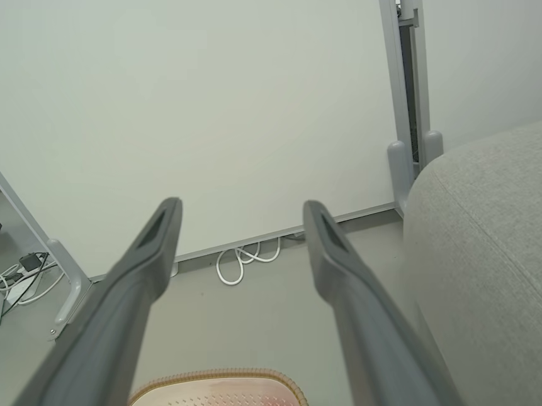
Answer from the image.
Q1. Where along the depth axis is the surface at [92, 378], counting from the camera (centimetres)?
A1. 5.4

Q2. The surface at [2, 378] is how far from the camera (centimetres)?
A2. 77.2

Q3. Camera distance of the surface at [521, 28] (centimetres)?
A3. 59.6

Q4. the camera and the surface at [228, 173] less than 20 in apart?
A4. no

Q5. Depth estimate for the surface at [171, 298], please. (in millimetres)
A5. 848

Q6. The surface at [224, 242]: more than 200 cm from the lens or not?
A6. no

